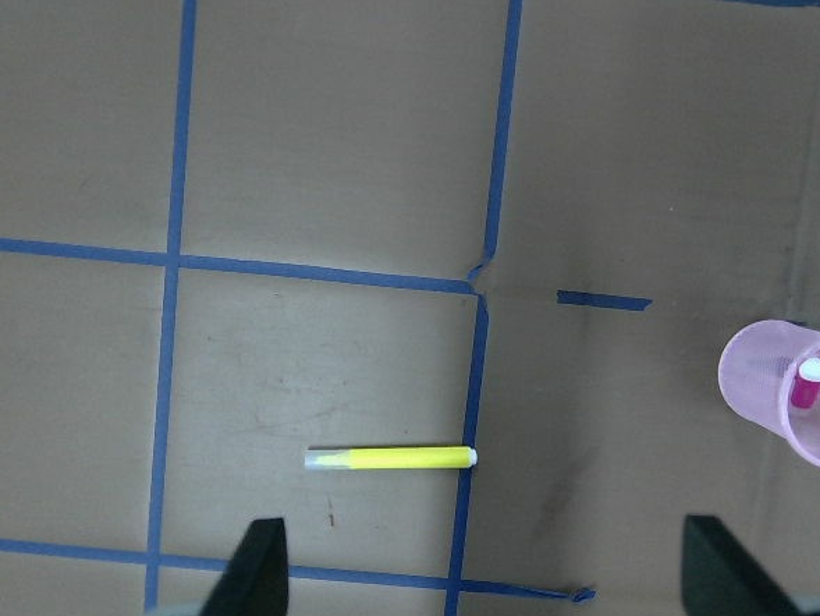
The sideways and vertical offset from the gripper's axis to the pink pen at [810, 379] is 24.3 cm right and 3.3 cm down.
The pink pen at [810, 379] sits 44.1 cm from the camera.
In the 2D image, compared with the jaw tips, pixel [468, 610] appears lower.
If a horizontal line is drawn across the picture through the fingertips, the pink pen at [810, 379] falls above it.
